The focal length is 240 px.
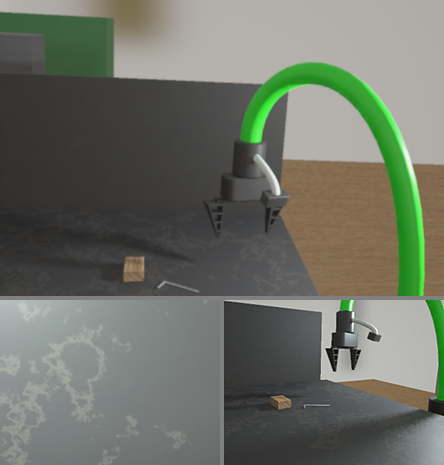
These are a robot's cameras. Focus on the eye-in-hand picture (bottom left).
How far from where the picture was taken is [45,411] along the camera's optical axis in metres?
0.234

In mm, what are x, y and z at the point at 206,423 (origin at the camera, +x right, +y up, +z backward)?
(94, -40, -229)

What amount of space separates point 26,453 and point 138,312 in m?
0.175

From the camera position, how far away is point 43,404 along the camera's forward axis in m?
0.232

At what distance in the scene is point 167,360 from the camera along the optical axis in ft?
0.691

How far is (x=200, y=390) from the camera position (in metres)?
0.218

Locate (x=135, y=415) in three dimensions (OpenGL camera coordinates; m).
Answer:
(0.024, -0.031, -0.231)

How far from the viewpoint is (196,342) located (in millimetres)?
204

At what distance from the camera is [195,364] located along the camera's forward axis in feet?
0.690

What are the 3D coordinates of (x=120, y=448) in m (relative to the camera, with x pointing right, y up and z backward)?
(0.010, -0.067, -0.244)

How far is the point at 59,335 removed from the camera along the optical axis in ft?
0.685

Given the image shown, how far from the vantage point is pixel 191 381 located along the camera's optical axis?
0.708 ft

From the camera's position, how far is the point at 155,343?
0.206m
